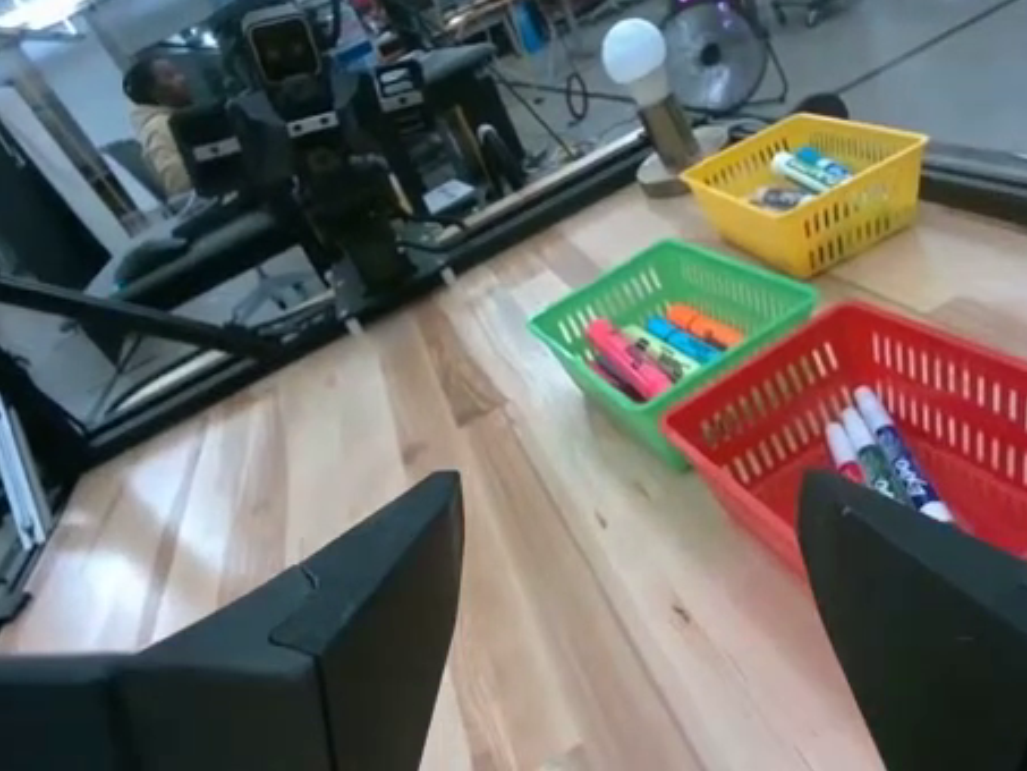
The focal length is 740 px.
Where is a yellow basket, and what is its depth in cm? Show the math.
Position in the image: (801, 239)
Endpoints: (724, 235), (921, 136)
Apparent size = sqrt((921 - 724)^2 + (235 - 136)^2) = 220 px
True size: about 14.2 cm
Distance = focal length * true size / apparent size = 740 * 14.2 / 220 = 47.8 cm
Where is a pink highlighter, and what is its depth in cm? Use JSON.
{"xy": [635, 368], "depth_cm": 41.1}
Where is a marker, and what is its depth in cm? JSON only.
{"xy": [867, 397], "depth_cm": 33.9}
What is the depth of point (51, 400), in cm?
69.5
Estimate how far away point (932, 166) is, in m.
0.505
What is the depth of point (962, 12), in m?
3.390
